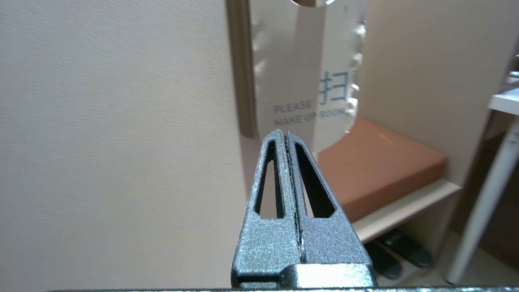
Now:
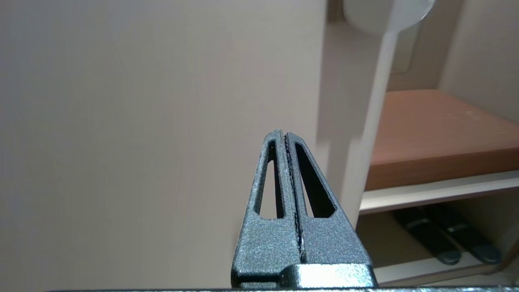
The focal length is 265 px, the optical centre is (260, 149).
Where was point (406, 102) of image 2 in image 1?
hidden
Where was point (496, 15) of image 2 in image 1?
[381, 50]
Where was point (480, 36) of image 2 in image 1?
[374, 67]
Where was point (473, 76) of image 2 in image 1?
[376, 102]
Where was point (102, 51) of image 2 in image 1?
out of view
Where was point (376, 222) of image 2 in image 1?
hidden
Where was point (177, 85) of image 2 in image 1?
[52, 260]
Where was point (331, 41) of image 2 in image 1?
[247, 154]
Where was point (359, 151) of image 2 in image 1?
hidden
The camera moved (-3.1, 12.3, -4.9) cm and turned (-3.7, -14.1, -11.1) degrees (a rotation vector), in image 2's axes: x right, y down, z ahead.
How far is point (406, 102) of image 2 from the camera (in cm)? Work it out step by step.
Match in image 1: hidden, so can't triangulate
Depth by eye ~ 90.7 cm
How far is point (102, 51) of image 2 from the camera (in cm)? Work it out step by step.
Match in image 1: out of view, so can't triangulate
Depth by eye ~ 27.4 cm
